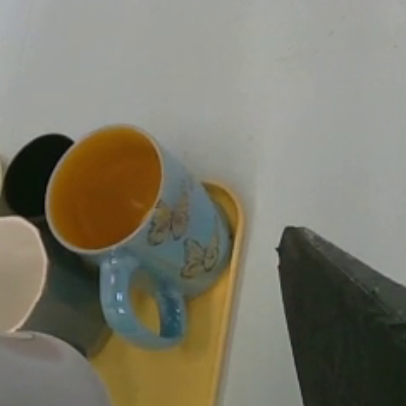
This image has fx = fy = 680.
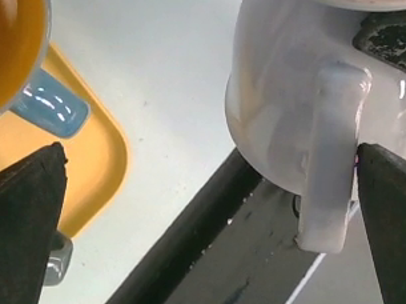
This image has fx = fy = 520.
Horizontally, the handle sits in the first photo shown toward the left.
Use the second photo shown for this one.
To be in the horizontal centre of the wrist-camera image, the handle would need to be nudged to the left.
